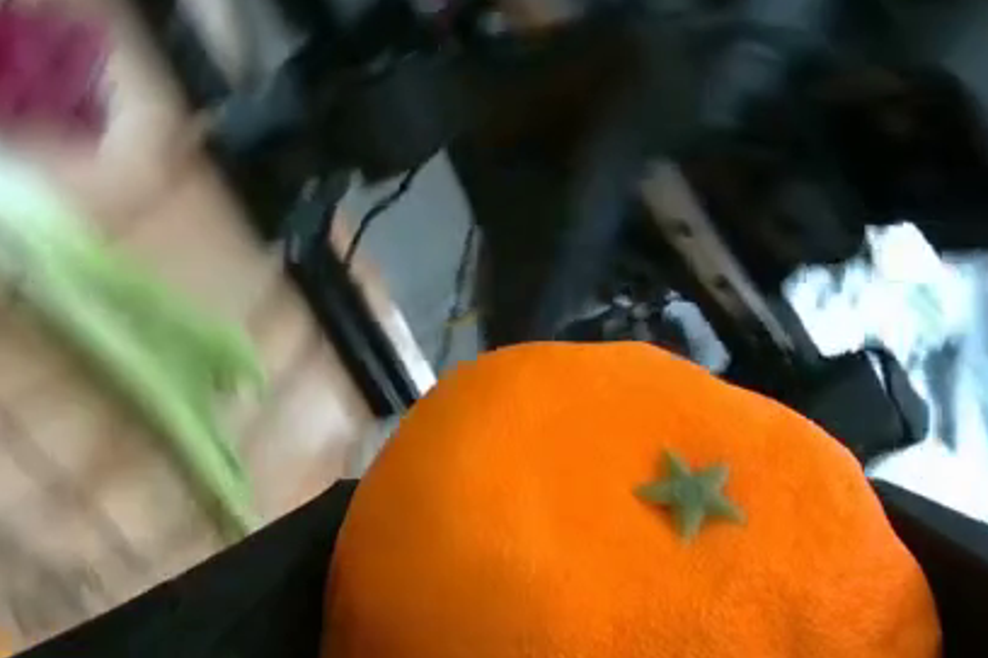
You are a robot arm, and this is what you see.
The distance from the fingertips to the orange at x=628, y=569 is 0.037 metres.
